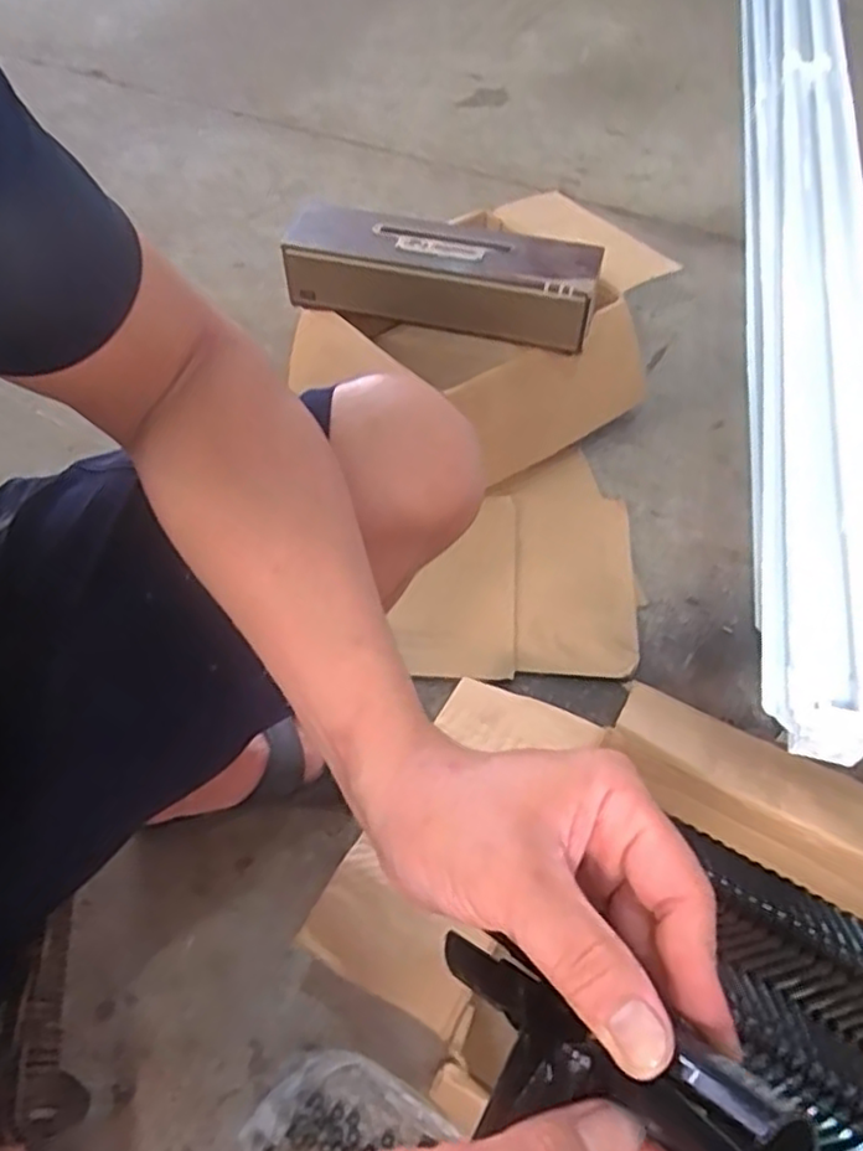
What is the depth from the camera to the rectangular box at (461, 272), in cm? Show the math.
Edge pixels: (281, 249), (595, 302)
True size parallel to the image plane ≈ 39.2 cm
Apparent size = √((595 − 281)² + (302 − 249)²) = 318 px
Focal length ≈ 770 px
Depth = focal length × true size ÷ apparent size = 770 × 39.2 ÷ 318 = 94.9 cm
